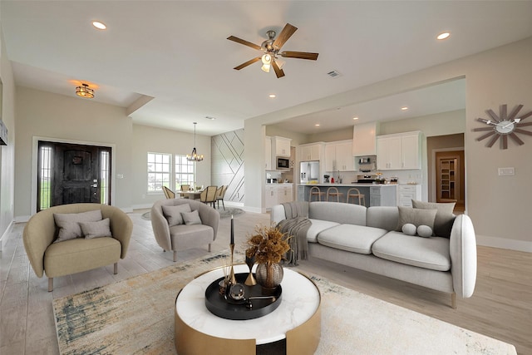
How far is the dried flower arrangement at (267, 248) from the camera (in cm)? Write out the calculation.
Edge pixels: (246, 246), (290, 246)
True size ≈ 29.6 cm
Size in pixels = 290 - 246 = 44 px
Focal length ≈ 220 px
Depth = focal length × true size / size in pixels = 220 × 29.6 / 44 = 148.0 cm
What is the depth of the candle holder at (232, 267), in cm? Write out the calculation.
Edge pixels: (231, 244), (233, 284)
True size ≈ 27.6 cm
Size in pixels = √((233 - 231)² + (284 - 244)²) = 40 px
Depth = focal length × true size / size in pixels = 220 × 27.6 / 40 = 151.8 cm
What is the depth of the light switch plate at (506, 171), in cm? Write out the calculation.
Edge pixels: (497, 172), (514, 171)
True size ≈ 25.5 cm
Size in pixels = √((514 - 497)² + (172 - 171)²) = 17 px
Depth = focal length × true size / size in pixels = 220 × 25.5 / 17 = 330.0 cm
